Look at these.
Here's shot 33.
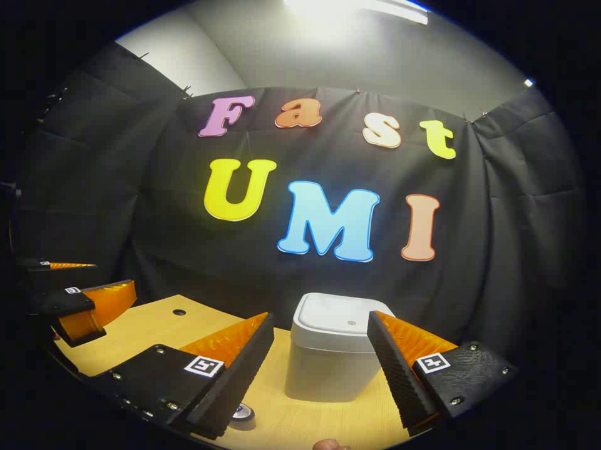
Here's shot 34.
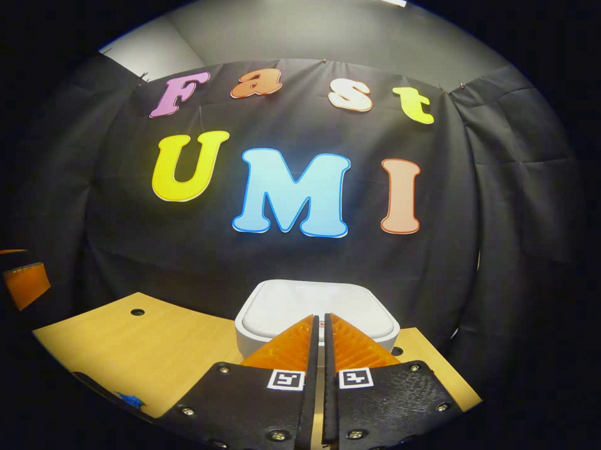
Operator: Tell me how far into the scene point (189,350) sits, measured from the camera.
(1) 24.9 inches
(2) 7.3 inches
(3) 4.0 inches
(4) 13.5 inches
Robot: (4) 13.5 inches
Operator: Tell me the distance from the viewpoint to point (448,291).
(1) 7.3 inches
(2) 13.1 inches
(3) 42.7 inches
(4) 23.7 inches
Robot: (4) 23.7 inches
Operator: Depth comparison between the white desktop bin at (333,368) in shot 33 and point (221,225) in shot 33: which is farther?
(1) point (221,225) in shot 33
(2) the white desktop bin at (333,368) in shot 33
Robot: (1) point (221,225) in shot 33
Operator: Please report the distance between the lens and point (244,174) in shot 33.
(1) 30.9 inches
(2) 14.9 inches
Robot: (1) 30.9 inches
